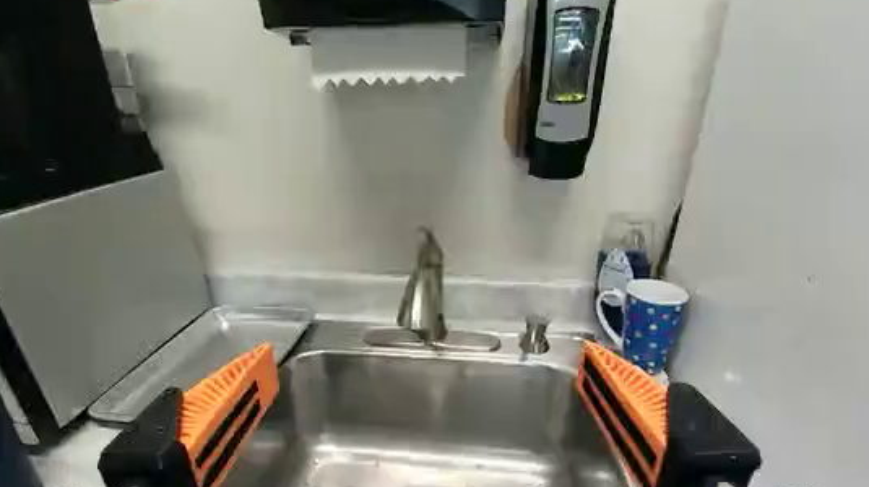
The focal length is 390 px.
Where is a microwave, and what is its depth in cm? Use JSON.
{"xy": [49, 296], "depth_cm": 49.9}
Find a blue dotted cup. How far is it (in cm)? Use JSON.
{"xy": [653, 304], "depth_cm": 60.2}
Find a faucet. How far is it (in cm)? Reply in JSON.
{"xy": [421, 309], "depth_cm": 49.4}
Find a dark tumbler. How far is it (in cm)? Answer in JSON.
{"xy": [4, 479], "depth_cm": 40.9}
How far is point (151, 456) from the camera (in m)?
0.107
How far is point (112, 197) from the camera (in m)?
0.587
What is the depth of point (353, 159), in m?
0.739
